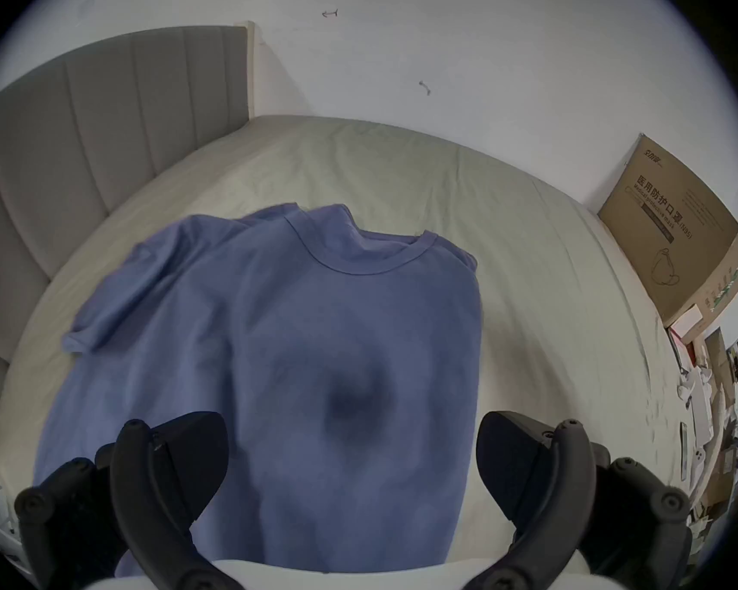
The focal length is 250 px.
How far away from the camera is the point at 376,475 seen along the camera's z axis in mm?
130

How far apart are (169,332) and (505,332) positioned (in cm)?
32.5

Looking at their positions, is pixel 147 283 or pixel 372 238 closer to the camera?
pixel 147 283

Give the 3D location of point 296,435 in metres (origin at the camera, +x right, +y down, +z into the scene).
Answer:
(-0.045, 0.091, 0.137)

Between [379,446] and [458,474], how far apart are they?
63mm

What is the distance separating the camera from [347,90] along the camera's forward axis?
632 millimetres

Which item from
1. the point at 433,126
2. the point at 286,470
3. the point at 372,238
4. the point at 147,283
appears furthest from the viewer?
the point at 433,126

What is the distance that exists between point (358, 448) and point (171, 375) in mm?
149

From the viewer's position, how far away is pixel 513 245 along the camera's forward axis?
352mm

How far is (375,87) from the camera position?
0.619 meters

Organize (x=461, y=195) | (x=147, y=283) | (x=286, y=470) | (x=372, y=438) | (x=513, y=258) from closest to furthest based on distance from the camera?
(x=286, y=470), (x=372, y=438), (x=147, y=283), (x=513, y=258), (x=461, y=195)

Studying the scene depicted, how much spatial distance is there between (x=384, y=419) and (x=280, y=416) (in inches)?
2.80

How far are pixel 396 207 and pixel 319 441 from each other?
314 mm

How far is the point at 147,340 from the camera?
0.148 metres

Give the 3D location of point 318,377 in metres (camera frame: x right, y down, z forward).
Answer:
(-0.035, 0.057, 0.162)

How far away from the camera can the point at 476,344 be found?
0.209 m

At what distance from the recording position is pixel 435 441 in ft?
0.483

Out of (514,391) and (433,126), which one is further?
(433,126)

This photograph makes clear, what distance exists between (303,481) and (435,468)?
3.52 inches

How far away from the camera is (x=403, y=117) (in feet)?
2.270

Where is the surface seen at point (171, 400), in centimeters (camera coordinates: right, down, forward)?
(-14.1, 7.6, 12.8)

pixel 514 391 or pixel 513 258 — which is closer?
pixel 514 391

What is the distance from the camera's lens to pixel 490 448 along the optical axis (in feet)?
0.241
